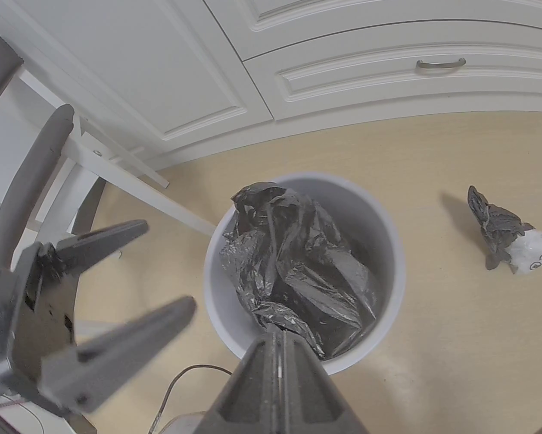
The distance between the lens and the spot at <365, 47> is 34.1 cm.
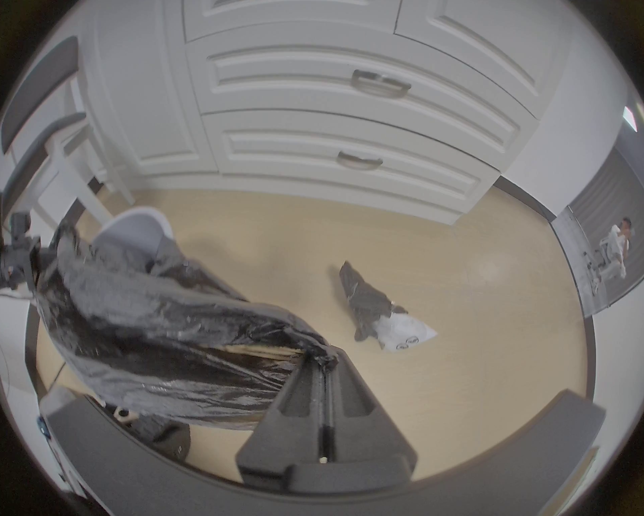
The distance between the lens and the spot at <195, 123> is 30.7 cm.
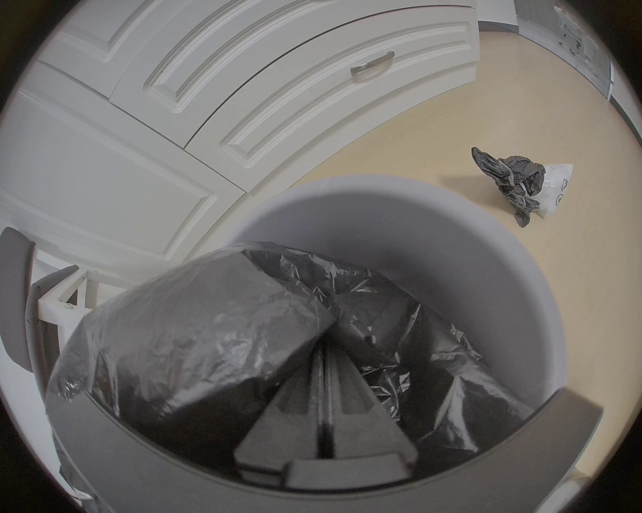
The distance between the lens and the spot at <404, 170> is 31.9 cm.
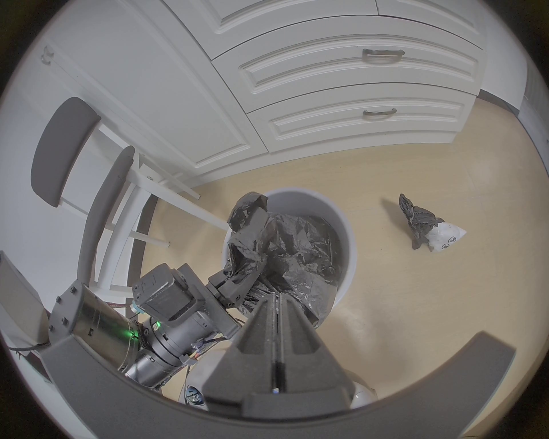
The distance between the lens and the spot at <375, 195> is 42.2 cm.
